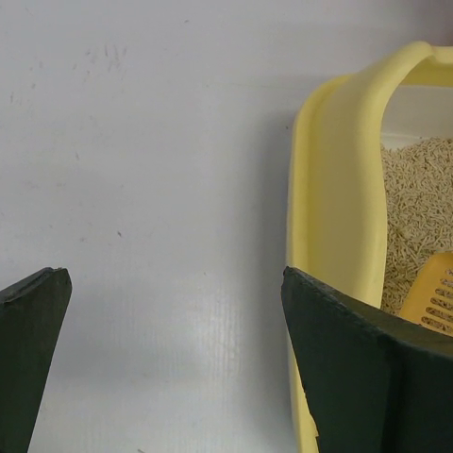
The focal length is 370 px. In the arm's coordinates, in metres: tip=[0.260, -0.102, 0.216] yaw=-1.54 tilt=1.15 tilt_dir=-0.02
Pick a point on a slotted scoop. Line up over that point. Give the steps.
Slotted scoop: pixel (439, 302)
Where the gripper would land: (154, 306)
Error right in the image ≈ 0.246 m
Error up in the image ≈ 0.002 m
Image right, in the arm's axes = (cos(yaw), sin(yaw)) = (cos(-1.54), sin(-1.54)) = (0.031, -1.000)
Image up, in the arm's axes = (-sin(yaw), cos(yaw)) = (1.000, 0.031)
Move = error right × image right + error up × image up = 0.246 × (0.031, -1.000) + 0.002 × (1.000, 0.031) = (0.010, -0.246) m
New position = tip + move = (0.260, -0.102) + (0.010, -0.246) = (0.270, -0.348) m
Length of the move = √(0.010² + (-0.246)²) = 0.246 m
Lined up before the move (within 0.02 m)? 0.246 ≥ 0.02, so no
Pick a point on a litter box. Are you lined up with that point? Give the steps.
Litter box: pixel (413, 96)
Where the gripper would land: (154, 306)
Error right in the image ≈ 0.226 m
Error up in the image ≈ 0.180 m
Image right, in the arm's axes = (cos(yaw), sin(yaw)) = (cos(-1.54), sin(-1.54)) = (0.031, -1.000)
Image up, in the arm's axes = (-sin(yaw), cos(yaw)) = (1.000, 0.031)
Move = error right × image right + error up × image up = 0.226 × (0.031, -1.000) + 0.180 × (1.000, 0.031) = (0.187, -0.220) m
New position = tip + move = (0.260, -0.102) + (0.187, -0.220) = (0.447, -0.322) m
Length of the move = √(0.187² + (-0.220)²) = 0.289 m
Lined up (within 0.02 m)? 0.289 ≥ 0.02, so no
